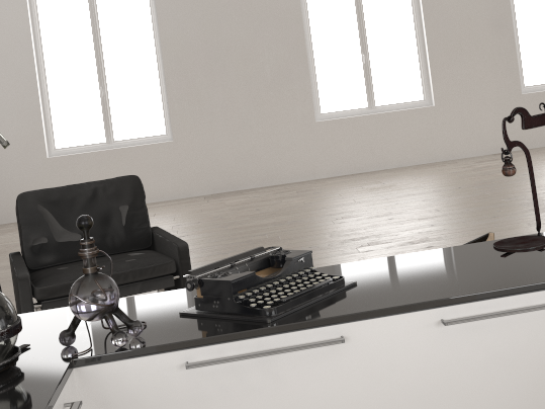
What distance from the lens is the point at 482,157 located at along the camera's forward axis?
1286cm

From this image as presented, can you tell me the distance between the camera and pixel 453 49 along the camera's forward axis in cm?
1290

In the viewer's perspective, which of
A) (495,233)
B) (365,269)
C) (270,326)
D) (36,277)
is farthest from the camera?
(495,233)

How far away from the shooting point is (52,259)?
584 centimetres

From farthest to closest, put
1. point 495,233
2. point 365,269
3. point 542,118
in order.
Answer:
1. point 495,233
2. point 365,269
3. point 542,118

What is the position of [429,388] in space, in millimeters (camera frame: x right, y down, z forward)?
(379, 438, 2212)

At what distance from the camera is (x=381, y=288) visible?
2.38 metres

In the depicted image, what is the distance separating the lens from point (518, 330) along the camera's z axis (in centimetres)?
221

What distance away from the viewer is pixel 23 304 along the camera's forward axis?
5.14m

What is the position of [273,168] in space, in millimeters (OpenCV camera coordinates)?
(17, -519, 12951)

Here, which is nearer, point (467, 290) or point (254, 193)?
point (467, 290)

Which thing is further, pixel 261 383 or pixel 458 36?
pixel 458 36

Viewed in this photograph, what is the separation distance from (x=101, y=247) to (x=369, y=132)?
760cm

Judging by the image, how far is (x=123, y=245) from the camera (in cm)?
597

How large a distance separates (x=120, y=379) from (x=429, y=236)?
5714 millimetres

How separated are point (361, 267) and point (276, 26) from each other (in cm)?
1041

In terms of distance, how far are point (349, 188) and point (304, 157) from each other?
1678 mm

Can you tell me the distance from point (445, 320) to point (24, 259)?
4.11 m

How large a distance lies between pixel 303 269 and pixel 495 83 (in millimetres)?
11155

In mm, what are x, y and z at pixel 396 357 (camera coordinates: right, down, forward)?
(300, 363, 2198)

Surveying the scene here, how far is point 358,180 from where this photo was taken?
1214 centimetres

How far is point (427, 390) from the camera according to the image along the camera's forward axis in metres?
2.21
